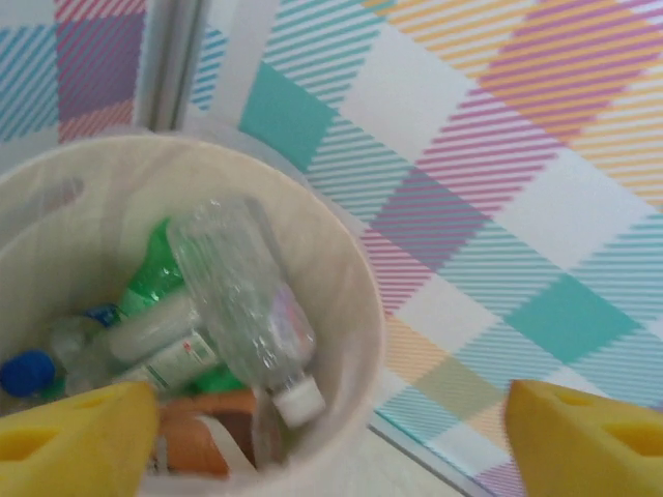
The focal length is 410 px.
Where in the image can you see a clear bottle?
(243,295)

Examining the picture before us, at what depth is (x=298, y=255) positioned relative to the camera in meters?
0.38

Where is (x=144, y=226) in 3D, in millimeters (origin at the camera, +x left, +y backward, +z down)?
(167, -374, -22)

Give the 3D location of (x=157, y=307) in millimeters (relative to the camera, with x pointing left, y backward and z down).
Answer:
(130, -313, 44)

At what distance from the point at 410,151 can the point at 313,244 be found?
124mm

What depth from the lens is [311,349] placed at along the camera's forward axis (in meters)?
0.30

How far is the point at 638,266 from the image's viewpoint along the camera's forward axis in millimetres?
349

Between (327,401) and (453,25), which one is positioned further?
(453,25)

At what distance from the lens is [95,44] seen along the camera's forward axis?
1.077 feet

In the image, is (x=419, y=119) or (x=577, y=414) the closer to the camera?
(x=577, y=414)

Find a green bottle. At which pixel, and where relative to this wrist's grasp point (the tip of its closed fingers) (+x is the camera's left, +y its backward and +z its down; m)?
(153,278), offset (0.145, -0.248, -0.012)

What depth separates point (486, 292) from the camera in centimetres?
42.5

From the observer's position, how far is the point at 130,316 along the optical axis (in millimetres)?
331

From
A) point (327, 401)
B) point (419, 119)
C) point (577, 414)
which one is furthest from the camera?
point (419, 119)

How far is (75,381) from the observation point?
28.2 cm

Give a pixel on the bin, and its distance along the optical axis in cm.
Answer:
(357,311), 32.1 cm

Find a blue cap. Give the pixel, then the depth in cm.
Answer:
(25, 371), 29.5 cm

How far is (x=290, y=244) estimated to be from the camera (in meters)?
0.38

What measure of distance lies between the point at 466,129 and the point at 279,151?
7.48 inches

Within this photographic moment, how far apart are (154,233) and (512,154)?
31.6 cm

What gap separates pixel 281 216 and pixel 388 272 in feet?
0.51
